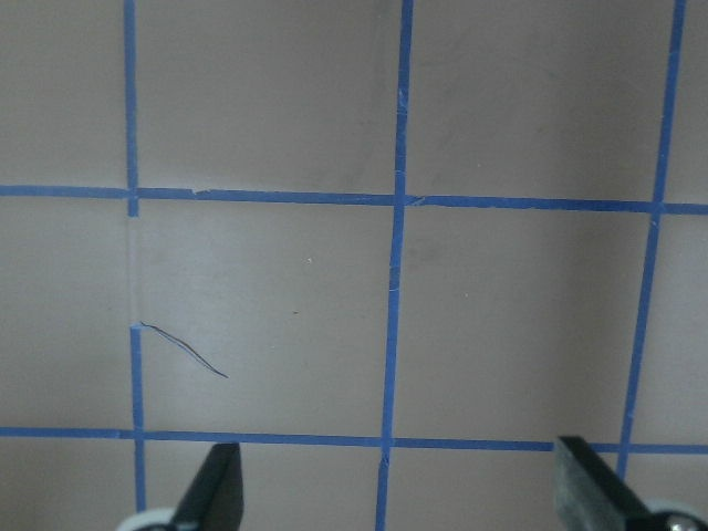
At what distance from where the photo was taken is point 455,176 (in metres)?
0.472

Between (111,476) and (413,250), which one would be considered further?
(111,476)

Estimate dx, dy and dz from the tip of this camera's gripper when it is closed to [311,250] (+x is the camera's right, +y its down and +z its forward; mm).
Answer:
(-54, -72, 324)

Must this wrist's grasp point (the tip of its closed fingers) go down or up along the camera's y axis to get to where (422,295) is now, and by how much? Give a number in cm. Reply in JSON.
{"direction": "up", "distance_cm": 2.9}

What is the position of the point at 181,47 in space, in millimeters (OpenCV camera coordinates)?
(-154, -193, 454)

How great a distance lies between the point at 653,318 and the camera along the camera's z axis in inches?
19.44

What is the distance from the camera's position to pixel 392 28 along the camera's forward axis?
0.451 m

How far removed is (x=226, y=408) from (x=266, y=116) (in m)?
0.284

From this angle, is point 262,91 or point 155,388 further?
point 155,388

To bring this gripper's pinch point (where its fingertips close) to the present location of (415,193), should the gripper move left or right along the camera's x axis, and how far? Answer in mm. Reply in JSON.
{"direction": "right", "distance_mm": 43}

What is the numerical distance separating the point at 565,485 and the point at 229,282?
0.396 m

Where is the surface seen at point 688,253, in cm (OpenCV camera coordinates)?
(31.3, -1.1, 48.3)

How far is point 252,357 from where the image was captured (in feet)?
1.645

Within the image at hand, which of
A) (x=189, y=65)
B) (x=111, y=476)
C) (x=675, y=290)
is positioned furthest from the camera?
(x=111, y=476)

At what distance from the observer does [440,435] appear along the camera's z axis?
514 millimetres

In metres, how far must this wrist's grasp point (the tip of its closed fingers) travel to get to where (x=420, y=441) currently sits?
0.378

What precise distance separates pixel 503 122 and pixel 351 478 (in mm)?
376

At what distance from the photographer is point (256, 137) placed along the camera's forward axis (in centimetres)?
46.7

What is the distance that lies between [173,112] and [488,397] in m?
0.401

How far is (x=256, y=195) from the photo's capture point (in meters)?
0.475

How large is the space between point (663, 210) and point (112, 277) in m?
0.520

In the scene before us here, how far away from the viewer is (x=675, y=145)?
46.7cm

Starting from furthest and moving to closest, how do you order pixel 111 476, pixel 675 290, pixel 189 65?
pixel 111 476
pixel 675 290
pixel 189 65

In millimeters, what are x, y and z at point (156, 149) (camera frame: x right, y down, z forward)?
(-182, -105, 469)

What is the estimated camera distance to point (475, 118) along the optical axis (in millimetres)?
464

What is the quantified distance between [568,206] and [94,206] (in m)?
0.439
